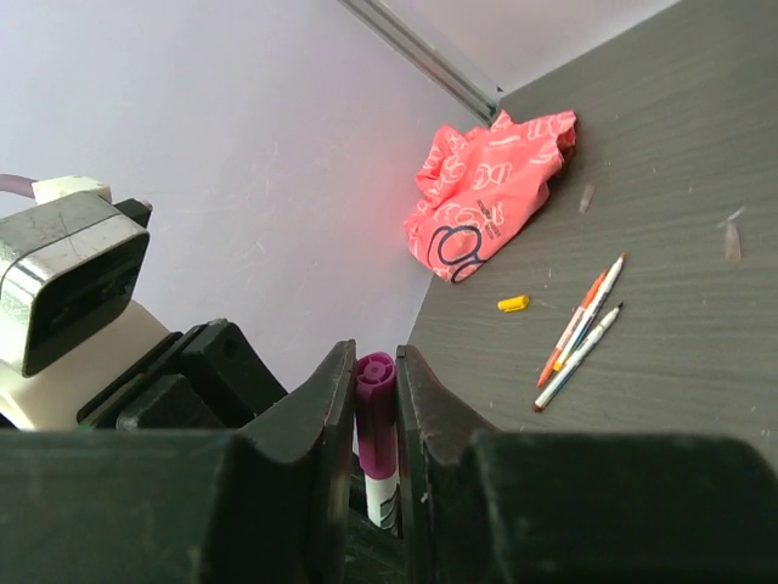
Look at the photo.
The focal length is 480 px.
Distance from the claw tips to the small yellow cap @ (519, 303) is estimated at 444 mm.
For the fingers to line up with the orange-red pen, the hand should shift 171 mm right.
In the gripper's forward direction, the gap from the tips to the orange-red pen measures 172 mm.
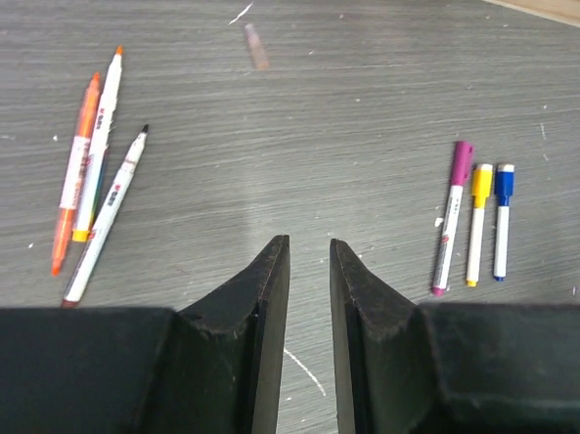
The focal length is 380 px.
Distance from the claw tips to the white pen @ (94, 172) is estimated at 182 mm.
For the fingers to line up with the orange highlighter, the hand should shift 158 mm left.
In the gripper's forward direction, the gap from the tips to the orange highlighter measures 80 mm.
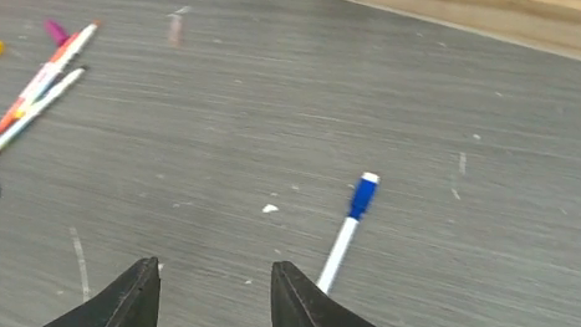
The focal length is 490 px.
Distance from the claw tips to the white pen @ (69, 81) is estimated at 414 mm.
